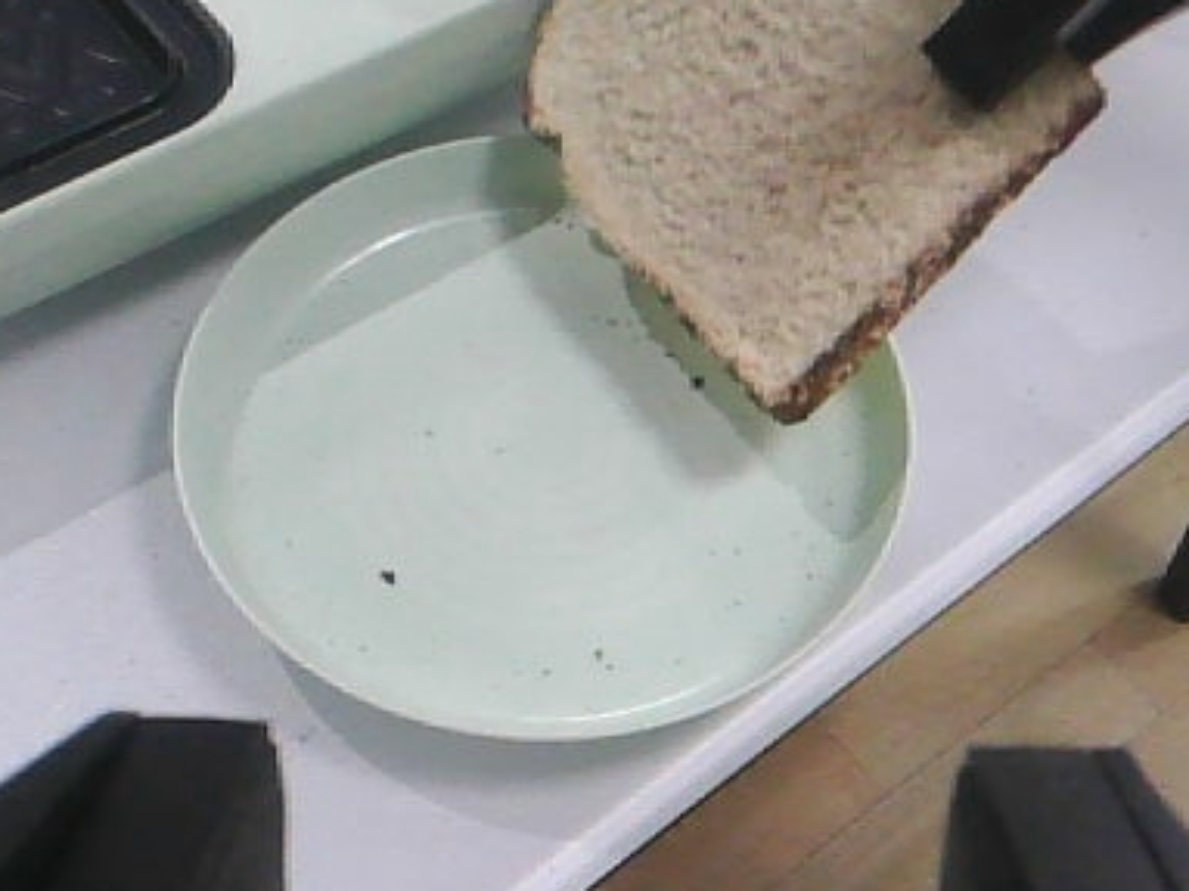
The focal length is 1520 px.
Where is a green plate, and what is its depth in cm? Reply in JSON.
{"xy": [482, 485], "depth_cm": 39.1}
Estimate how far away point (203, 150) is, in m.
0.38
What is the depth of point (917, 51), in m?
0.36
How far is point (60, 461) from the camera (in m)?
0.39
